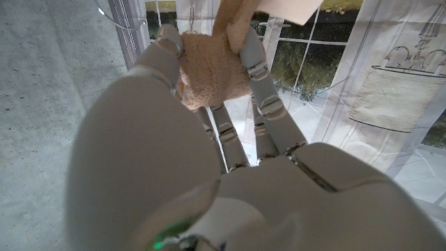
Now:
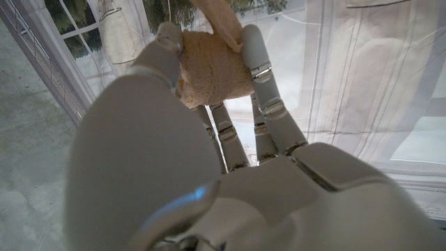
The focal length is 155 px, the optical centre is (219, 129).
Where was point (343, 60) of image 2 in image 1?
[339, 144]
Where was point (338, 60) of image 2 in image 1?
[335, 143]
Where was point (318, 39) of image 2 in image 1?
[326, 126]
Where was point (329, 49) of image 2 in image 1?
[331, 134]
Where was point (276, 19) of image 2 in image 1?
[304, 104]
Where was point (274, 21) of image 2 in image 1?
[302, 105]
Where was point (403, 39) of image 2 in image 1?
[377, 148]
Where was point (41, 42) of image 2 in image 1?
[134, 38]
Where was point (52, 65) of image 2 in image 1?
[136, 55]
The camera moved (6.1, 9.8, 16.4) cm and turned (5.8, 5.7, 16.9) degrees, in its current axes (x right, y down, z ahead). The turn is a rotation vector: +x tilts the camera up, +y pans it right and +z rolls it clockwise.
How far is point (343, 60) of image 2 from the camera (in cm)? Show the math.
Same point in image 1: (339, 144)
Lens distortion: small, but non-square pixels can throw off triangulation
Estimated depth ≈ 25.8 cm
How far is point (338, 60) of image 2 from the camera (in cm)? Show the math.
Same point in image 1: (335, 143)
Lens distortion: small, but non-square pixels can throw off triangulation
Estimated depth ≈ 26.0 cm
